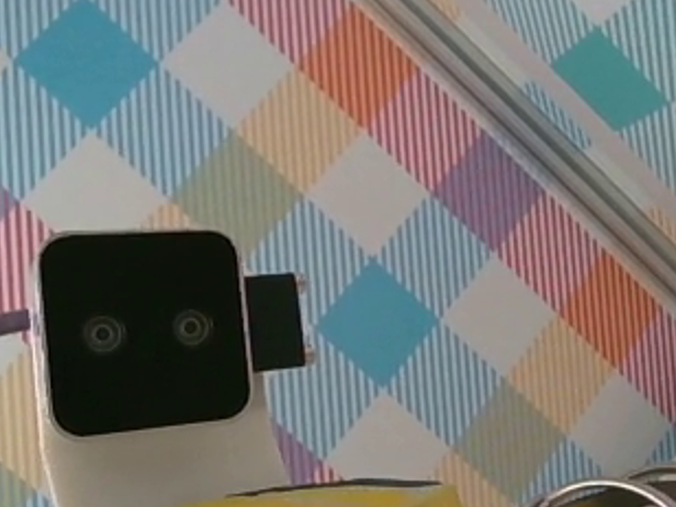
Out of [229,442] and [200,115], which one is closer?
[229,442]

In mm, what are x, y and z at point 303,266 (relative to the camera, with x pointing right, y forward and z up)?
(-31, 801, -13)

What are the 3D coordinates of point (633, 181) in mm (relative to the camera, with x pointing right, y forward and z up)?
(284, 823, 69)

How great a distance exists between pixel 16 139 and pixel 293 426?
346 mm

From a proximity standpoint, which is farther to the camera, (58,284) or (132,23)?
(132,23)

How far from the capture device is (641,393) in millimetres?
861

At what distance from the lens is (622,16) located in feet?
2.194

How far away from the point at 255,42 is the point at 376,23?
120 mm

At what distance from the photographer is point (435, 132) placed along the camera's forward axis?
85.0 cm

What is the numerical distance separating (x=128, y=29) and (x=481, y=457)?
0.512m

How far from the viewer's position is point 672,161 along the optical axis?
2.493ft

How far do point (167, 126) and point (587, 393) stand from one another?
0.478 metres

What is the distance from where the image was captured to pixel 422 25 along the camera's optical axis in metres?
0.841

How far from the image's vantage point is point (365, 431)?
2.591 feet

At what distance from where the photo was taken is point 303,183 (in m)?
0.814

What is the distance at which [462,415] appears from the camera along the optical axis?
2.668ft

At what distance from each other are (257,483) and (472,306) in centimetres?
66.6

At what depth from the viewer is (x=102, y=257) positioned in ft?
0.598

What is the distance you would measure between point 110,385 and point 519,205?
0.720 meters

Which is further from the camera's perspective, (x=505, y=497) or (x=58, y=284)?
(x=505, y=497)

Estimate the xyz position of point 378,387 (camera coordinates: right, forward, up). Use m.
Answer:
(0.038, 0.799, -0.126)
